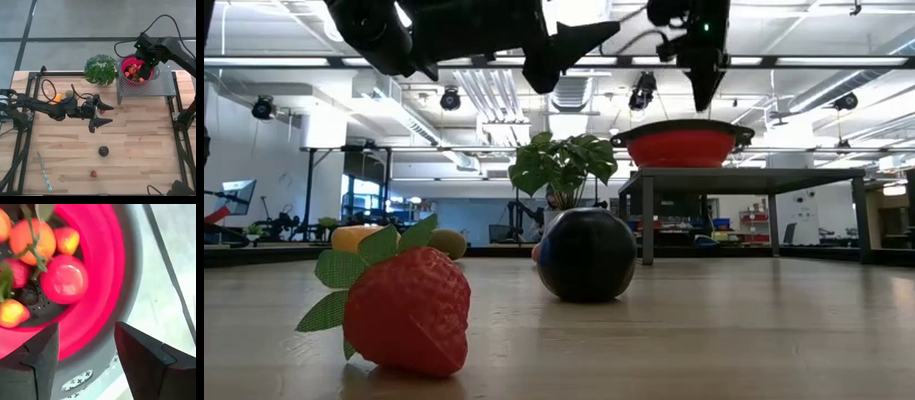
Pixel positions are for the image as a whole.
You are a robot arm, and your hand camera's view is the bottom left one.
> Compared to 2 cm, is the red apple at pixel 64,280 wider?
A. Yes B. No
A. Yes
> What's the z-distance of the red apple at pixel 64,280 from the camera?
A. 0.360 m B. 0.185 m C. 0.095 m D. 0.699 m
B. 0.185 m
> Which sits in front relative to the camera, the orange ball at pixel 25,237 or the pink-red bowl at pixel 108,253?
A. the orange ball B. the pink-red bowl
A. the orange ball
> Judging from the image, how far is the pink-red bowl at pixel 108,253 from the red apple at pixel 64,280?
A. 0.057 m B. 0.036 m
A. 0.057 m
